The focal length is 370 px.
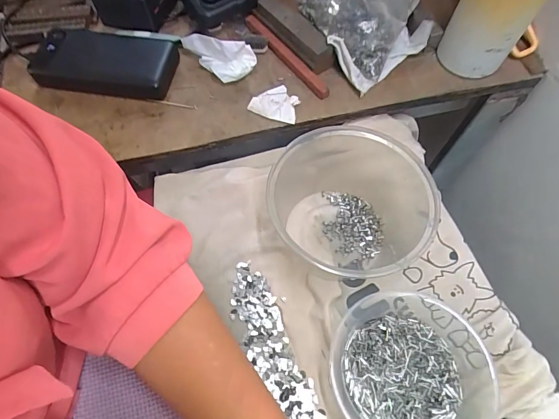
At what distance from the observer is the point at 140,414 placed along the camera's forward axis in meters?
0.31

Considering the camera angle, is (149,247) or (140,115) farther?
(140,115)

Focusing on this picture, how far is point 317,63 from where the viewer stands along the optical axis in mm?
428

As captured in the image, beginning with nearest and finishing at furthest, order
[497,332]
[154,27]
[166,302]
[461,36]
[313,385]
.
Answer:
[166,302]
[313,385]
[497,332]
[461,36]
[154,27]

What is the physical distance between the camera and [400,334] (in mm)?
317

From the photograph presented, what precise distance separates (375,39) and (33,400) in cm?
43.9

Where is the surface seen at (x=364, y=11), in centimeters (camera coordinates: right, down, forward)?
(9.3, -21.6, 41.8)

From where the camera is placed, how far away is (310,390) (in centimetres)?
31.0

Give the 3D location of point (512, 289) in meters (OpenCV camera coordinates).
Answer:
(0.342, 0.117, 0.559)

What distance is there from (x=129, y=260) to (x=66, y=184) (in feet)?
0.20

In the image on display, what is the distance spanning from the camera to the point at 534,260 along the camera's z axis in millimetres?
533

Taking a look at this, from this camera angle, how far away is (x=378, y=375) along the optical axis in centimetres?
30.0

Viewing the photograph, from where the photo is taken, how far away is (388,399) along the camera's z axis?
11.51 inches

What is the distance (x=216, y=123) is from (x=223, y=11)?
143 millimetres

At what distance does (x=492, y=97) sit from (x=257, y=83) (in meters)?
0.27

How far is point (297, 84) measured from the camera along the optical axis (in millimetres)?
434

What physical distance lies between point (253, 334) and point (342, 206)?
0.531 feet

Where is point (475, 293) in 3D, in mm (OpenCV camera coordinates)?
(187, 80, 362)

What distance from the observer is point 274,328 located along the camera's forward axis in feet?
1.09

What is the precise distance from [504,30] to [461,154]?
0.20 m

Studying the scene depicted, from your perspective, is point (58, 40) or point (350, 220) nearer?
point (350, 220)

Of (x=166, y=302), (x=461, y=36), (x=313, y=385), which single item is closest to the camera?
(x=166, y=302)

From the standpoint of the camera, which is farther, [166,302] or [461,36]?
[461,36]
